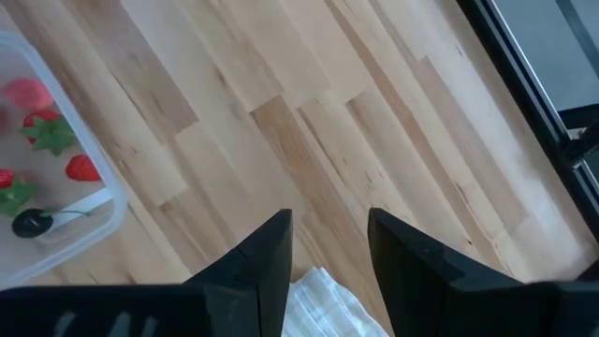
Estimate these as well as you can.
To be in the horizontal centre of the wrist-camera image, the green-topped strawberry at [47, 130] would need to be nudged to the right.
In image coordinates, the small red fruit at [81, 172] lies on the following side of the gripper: left.
